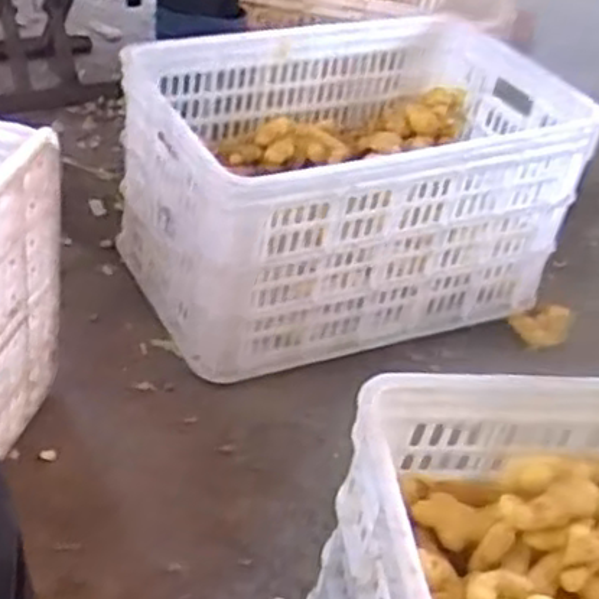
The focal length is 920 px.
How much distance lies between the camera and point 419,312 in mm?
1247

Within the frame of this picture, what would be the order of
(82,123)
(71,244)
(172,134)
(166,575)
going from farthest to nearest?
(82,123), (71,244), (172,134), (166,575)

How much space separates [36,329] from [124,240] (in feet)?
1.121

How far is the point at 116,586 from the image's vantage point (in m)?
0.885

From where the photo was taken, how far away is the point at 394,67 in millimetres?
1396

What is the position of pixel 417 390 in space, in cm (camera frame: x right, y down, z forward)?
(9.4, 7.5, 76.4)

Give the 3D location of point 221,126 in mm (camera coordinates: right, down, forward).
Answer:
(-113, -241, 1317)

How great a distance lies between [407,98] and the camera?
142.1 cm

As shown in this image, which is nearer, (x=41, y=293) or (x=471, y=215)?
(x=41, y=293)

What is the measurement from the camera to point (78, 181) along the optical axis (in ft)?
4.951

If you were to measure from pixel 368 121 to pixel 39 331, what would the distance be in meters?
0.653

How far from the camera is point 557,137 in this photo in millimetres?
1162

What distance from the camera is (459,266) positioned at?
1226 mm

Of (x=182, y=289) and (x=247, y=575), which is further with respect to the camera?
(x=182, y=289)

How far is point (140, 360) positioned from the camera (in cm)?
115.1

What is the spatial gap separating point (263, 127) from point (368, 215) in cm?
31.5

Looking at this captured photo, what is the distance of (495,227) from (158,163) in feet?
1.410

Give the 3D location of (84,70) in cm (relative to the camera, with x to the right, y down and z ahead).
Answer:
(-40.3, -42.5, 172.3)

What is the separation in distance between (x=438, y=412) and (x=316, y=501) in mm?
270

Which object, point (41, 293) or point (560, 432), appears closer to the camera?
point (560, 432)

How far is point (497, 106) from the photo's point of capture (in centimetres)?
137.5

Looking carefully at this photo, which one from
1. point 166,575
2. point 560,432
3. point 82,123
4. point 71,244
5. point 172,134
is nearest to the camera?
point 560,432

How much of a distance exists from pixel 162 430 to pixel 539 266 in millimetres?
555
